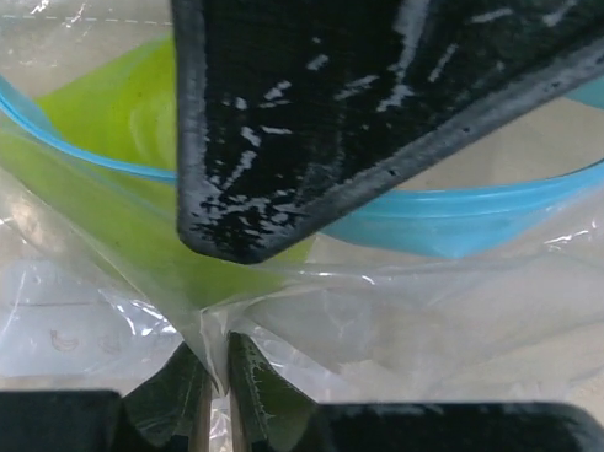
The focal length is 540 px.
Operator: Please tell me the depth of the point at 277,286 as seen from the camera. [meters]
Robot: Its depth is about 0.170m.
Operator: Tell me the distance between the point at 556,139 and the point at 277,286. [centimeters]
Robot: The distance is about 11.2cm.
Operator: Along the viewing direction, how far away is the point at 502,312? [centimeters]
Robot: Estimated at 19.7cm.
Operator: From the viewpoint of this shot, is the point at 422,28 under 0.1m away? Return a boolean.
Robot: True
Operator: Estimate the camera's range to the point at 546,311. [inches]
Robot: Estimated at 7.9in.
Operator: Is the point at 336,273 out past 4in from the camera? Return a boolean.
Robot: True
